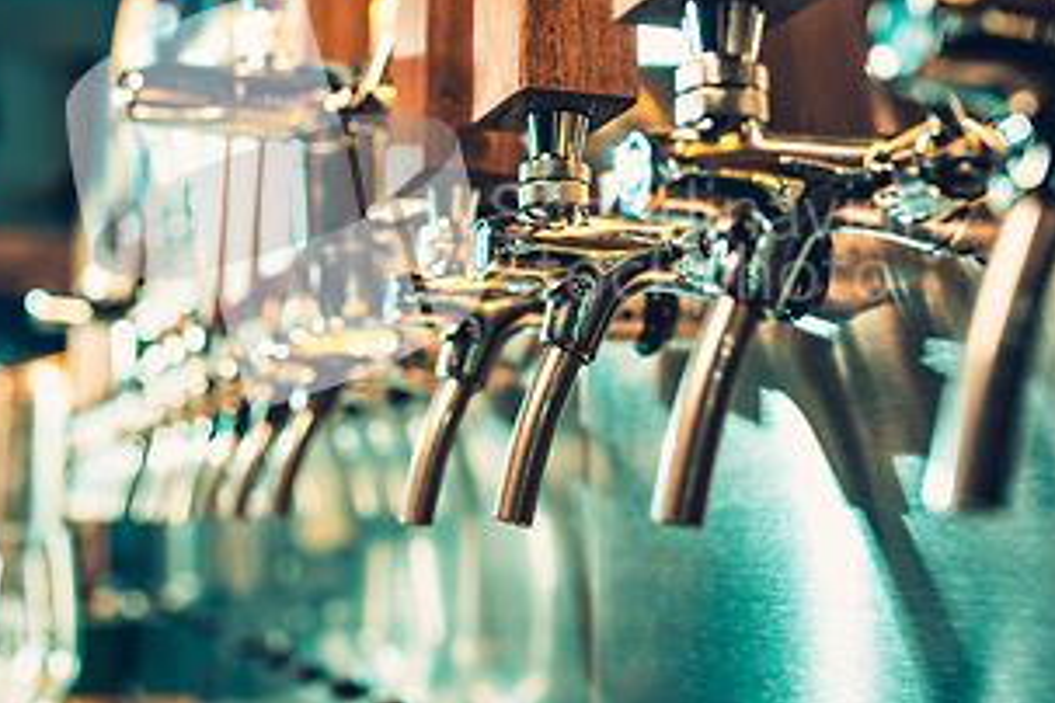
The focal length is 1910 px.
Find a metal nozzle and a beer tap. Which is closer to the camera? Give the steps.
Metal nozzle: pixel (994, 360), depth ≈ 36.4 cm
Beer tap: pixel (450, 109), depth ≈ 67.1 cm
Compare the depths: 36.4 < 67.1
Closer to the camera: metal nozzle
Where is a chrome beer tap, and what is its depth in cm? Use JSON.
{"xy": [778, 217], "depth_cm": 47.6}
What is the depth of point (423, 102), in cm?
67.4
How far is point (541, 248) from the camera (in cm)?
53.7
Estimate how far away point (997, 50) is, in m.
0.376
